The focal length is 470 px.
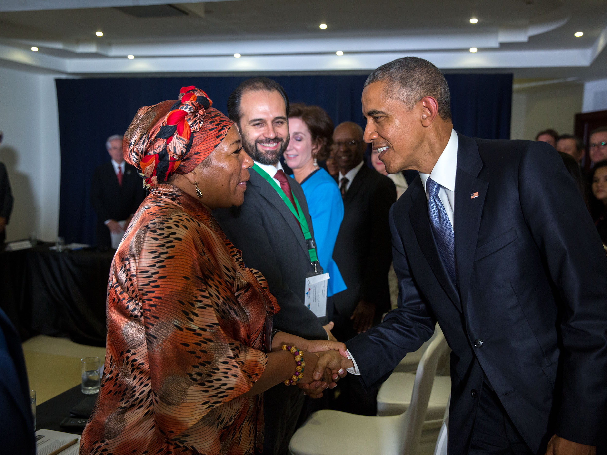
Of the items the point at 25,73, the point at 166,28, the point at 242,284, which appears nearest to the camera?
the point at 242,284

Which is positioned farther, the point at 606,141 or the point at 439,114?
the point at 606,141

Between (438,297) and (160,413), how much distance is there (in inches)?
34.6

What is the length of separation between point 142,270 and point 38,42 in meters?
7.09

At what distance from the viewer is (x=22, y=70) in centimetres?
772

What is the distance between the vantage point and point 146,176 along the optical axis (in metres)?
1.23

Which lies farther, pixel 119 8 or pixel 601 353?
pixel 119 8

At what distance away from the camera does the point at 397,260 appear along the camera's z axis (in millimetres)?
1674

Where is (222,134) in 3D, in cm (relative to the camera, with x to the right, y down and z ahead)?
(-23, -26, 131)

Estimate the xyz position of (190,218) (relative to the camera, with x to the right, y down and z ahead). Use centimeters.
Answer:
(-28, -2, 118)

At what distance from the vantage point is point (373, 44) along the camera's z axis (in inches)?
243

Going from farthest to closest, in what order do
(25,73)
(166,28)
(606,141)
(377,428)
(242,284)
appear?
(25,73)
(166,28)
(606,141)
(377,428)
(242,284)

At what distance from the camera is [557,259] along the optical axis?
116 cm

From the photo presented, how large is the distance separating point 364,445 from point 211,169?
1.44 metres

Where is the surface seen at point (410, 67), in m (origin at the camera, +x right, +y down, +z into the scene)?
(0.34, -0.50, 1.46)

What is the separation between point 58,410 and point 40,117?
8008mm

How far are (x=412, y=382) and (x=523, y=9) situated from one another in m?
4.24

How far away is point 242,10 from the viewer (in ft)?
16.6

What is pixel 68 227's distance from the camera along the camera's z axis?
8262 mm

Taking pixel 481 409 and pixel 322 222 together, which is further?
pixel 322 222

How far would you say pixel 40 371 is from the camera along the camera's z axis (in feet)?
14.0

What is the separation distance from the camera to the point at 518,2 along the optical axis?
467cm

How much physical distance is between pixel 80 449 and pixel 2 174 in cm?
540
